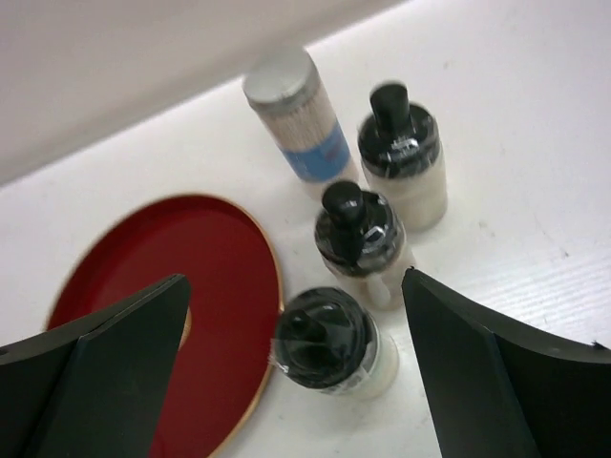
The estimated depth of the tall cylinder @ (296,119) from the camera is 29.0 cm.
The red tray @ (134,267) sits 45.1 cm from the camera.
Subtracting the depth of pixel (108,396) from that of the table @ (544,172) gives 24.0 cm.
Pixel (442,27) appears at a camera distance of 45.2 cm.
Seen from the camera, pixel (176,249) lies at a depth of 44.0 cm.
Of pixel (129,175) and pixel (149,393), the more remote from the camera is pixel (129,175).
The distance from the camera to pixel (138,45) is 53.2 cm.
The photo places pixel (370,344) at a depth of 22.4 cm.
